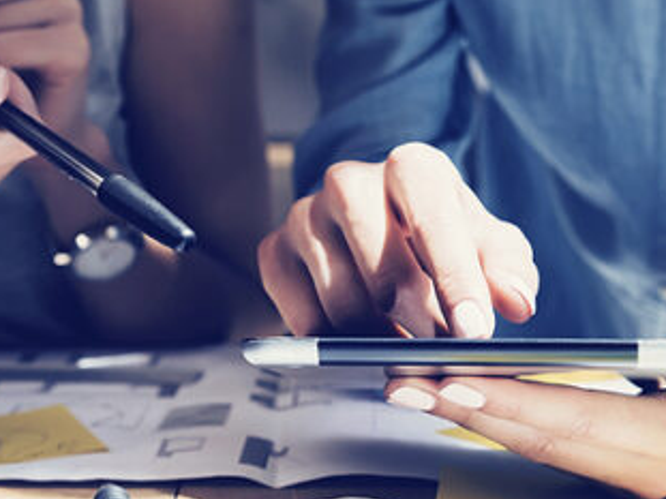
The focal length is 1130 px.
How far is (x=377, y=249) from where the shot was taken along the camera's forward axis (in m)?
0.54

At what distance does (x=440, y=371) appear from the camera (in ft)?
1.53

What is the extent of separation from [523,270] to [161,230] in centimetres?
18

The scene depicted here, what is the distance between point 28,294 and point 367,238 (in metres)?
0.39

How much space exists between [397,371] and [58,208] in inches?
16.0

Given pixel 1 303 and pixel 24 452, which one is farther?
pixel 1 303

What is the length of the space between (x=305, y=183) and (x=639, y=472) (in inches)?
14.6

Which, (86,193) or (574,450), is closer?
(574,450)

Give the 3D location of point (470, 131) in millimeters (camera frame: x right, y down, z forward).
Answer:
(102, -89, 859)

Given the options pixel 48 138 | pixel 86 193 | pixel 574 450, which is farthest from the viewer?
pixel 86 193

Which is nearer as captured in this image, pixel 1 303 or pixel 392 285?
pixel 392 285

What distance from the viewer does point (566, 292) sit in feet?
2.95

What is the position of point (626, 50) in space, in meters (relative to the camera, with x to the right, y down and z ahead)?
(0.21, -0.14, 0.82)

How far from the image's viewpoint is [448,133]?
820 millimetres

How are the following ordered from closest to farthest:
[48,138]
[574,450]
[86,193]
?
[574,450] → [48,138] → [86,193]

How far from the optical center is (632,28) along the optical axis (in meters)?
0.81

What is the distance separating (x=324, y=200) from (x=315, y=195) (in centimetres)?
2

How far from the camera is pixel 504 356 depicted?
0.44 metres

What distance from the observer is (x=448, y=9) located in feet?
2.77

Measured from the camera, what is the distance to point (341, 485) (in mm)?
517

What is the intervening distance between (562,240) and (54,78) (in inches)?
15.9

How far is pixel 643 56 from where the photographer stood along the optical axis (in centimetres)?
81

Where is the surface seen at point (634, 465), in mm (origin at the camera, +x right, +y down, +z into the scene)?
(127, 91, 493)
